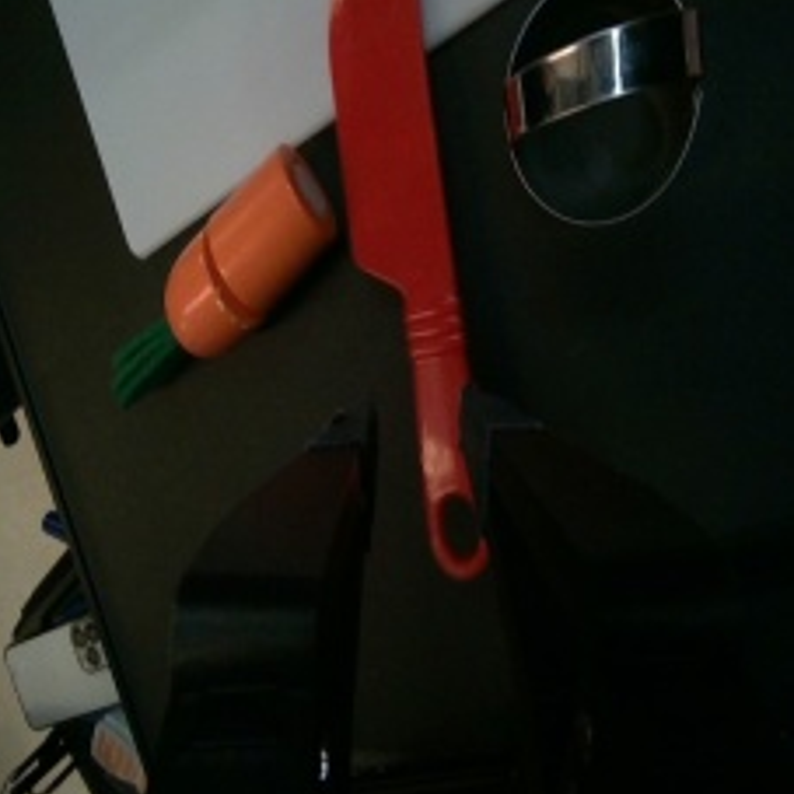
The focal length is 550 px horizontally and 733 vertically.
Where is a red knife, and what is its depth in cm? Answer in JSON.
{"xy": [379, 78], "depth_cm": 20.7}
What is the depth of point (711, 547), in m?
0.074
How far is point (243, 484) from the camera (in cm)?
27.1
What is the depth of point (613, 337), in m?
0.202
